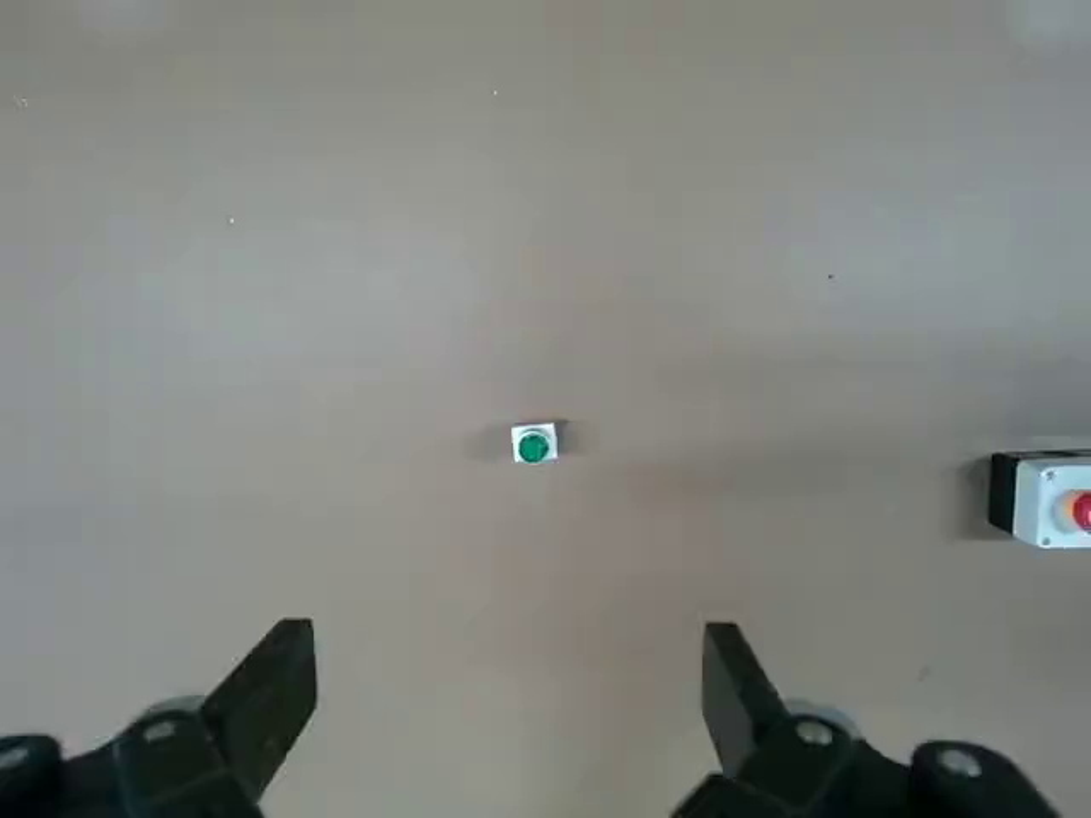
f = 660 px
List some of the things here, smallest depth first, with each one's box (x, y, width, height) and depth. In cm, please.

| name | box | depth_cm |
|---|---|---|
| white cube green button | [511, 423, 48, 42] | 53.6 |
| emergency stop button box | [989, 450, 102, 99] | 56.0 |

